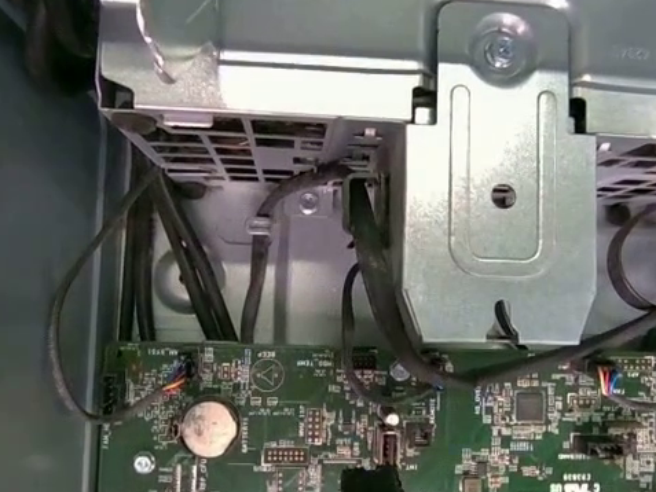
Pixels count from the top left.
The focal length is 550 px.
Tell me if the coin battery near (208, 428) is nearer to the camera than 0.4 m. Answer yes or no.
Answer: yes
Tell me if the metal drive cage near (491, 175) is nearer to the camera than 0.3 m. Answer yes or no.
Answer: yes
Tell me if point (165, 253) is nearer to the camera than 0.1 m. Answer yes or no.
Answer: no
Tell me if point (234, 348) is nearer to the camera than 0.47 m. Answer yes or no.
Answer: yes
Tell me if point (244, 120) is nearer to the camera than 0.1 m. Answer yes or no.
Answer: no
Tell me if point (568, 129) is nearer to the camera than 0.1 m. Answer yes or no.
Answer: no
